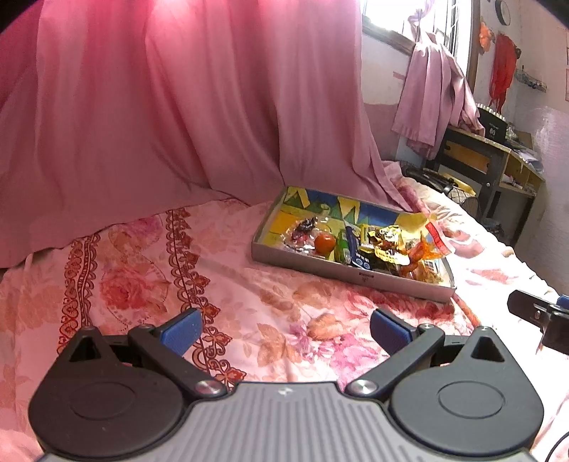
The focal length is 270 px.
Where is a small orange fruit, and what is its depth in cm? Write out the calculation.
Pixel: (324, 243)
Opposite edges: (314, 239), (334, 249)
Apparent span = sqrt((334 - 314)^2 + (249 - 239)^2) = 22 px
Actual span ≈ 3.5 cm
Depth = focal length * actual span / apparent span = 270 * 3.5 / 22 = 43.0 cm
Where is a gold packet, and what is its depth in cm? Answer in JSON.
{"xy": [386, 242], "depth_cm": 42.4}
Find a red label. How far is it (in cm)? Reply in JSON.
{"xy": [437, 238], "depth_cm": 37.7}
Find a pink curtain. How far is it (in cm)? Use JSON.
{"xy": [178, 107], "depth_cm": 46.7}
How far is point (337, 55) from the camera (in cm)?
53.7
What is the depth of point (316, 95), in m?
0.597
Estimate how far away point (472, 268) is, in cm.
46.7
